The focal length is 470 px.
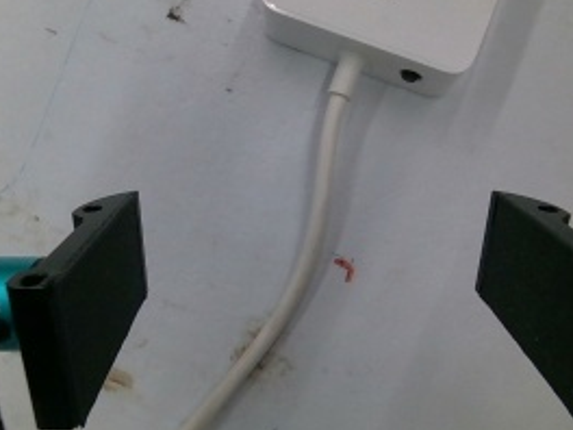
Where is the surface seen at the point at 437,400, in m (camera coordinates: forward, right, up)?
(0.200, 0.063, -0.078)

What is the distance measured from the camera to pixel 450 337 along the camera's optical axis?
20.1cm

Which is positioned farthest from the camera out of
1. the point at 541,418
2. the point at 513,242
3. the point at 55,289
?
the point at 541,418

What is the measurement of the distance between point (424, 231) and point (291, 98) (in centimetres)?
8.1

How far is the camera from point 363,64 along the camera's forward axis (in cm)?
19.2

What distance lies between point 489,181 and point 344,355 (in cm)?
9.7

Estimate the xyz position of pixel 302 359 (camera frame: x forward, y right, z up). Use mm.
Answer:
(202, 7, -62)

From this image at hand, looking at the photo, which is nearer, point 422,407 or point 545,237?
point 545,237

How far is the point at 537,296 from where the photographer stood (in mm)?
91

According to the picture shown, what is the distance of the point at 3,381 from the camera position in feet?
0.675

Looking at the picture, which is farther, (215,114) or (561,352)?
(215,114)

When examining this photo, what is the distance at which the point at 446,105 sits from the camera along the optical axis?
0.674ft

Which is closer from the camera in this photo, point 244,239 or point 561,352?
point 561,352

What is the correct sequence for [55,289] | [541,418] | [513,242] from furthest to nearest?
[541,418] → [513,242] → [55,289]

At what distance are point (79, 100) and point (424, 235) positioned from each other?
0.165 metres

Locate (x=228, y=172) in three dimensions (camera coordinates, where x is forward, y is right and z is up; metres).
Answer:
(0.207, -0.025, 0.019)

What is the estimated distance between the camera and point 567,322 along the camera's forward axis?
82 mm

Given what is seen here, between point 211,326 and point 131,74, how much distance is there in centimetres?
11.8

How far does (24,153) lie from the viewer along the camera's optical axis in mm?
210

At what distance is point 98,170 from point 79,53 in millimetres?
55

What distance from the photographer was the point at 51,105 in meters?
0.211

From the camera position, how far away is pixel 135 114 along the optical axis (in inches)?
8.25

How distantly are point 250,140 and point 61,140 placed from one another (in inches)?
3.39
